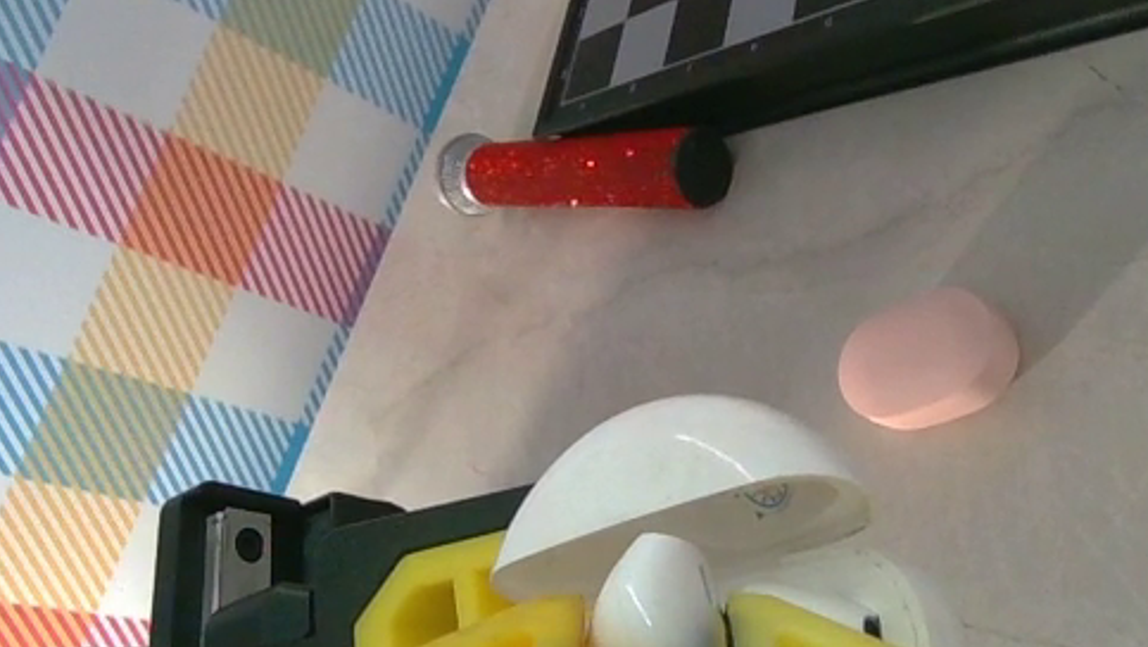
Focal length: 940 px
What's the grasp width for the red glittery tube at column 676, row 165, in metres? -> 0.034 m
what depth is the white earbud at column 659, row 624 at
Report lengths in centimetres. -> 7.8 cm
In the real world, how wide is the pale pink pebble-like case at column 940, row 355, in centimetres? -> 4.1 cm
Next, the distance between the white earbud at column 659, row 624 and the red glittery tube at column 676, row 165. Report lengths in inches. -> 14.0 in
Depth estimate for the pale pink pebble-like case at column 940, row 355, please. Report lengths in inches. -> 12.0 in
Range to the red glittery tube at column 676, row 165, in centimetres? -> 42.4 cm
